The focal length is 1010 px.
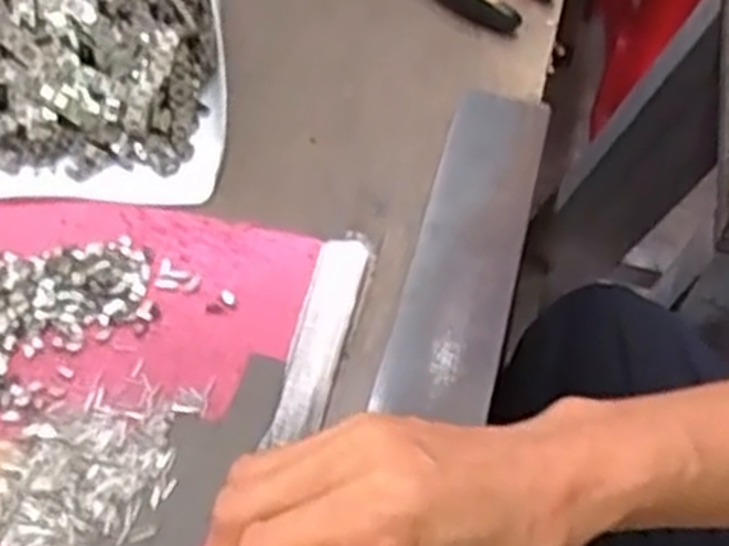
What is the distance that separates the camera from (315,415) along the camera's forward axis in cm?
41.7

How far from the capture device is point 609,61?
1.454 meters

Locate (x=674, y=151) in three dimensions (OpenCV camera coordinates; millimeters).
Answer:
(280, -110, 885)

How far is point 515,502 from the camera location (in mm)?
319

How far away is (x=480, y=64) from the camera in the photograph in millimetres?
551

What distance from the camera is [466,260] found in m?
0.467

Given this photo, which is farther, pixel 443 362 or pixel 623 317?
pixel 623 317

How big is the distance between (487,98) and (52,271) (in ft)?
0.769

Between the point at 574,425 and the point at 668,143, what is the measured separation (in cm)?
58.7

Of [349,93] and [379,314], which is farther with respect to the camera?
[349,93]

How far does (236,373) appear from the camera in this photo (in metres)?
0.424

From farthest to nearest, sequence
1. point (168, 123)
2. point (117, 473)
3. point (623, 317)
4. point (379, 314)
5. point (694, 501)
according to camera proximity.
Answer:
point (623, 317) → point (168, 123) → point (379, 314) → point (117, 473) → point (694, 501)

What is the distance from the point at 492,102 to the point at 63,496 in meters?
0.282

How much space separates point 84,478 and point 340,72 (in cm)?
26.3

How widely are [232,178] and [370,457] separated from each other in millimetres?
217

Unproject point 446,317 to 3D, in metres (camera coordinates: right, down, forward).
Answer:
(0.037, 0.019, 0.449)

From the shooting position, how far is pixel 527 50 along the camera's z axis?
1.830ft

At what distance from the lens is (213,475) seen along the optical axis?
0.400 metres

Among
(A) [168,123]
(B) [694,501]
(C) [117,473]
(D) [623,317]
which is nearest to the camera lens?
(B) [694,501]

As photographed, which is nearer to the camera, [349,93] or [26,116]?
[26,116]

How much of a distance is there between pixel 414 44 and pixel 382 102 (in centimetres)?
4.8

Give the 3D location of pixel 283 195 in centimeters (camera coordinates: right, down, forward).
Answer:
(-3.9, -3.8, 49.7)

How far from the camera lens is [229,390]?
0.420 m
